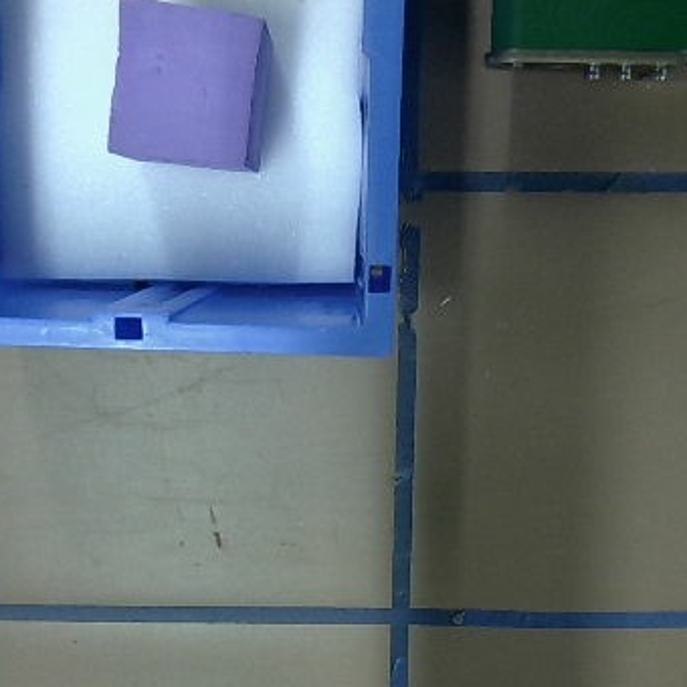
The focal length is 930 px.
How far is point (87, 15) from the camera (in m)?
0.437
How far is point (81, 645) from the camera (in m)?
0.540
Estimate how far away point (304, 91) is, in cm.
44.4
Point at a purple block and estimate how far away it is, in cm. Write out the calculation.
Pixel: (188, 100)
Edges: (181, 162), (198, 10)
Span in the image = √((198 - 181)² + (162 - 10)²) = 153 px
Actual span ≈ 6.1 cm
Depth = focal length × actual span / span in the image = 930 × 6.1 / 153 = 37.1 cm
